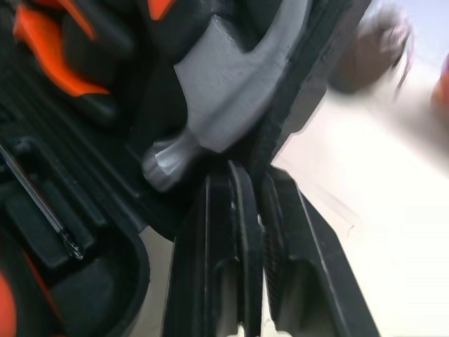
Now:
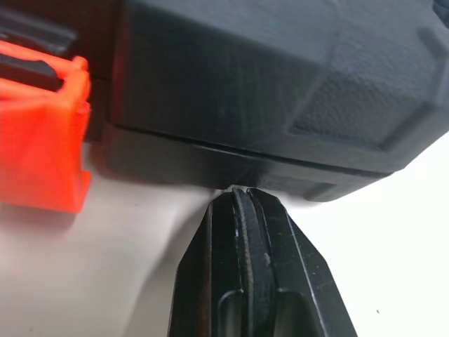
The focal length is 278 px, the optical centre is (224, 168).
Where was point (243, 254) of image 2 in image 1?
on the gripper
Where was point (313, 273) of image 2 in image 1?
on the gripper
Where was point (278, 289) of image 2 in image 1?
on the gripper
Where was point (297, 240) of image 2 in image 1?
on the gripper
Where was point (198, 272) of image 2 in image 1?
on the gripper
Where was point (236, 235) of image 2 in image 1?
on the gripper
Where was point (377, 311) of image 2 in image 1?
out of view
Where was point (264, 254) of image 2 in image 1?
on the gripper
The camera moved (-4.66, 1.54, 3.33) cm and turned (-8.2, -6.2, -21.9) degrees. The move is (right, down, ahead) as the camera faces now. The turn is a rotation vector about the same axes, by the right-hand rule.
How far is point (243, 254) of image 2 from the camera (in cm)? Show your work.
Same point in image 1: it moves with the camera, so can't triangulate
Depth ≈ 5.9 cm
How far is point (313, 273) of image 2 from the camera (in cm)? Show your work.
Same point in image 1: it moves with the camera, so can't triangulate
Depth ≈ 5.8 cm
